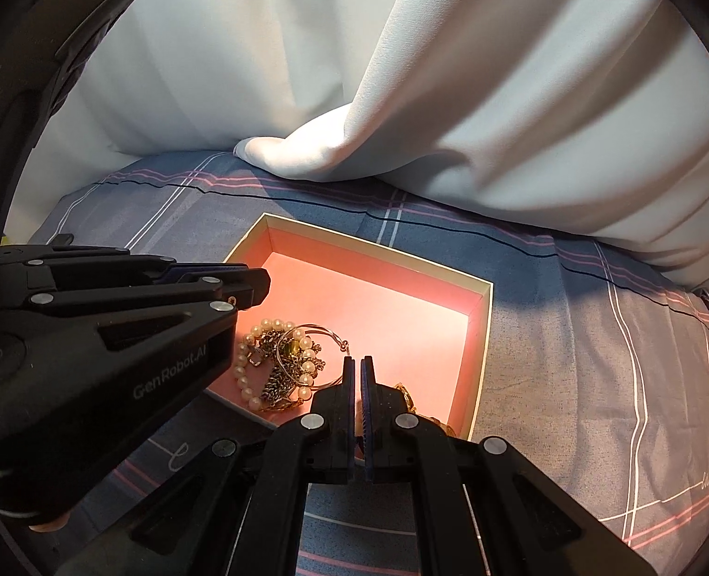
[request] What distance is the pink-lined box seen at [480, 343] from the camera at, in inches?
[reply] 7.1
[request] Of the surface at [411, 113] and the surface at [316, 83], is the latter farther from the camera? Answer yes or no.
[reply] yes
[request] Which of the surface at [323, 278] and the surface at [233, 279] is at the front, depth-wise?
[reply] surface at [233, 279]
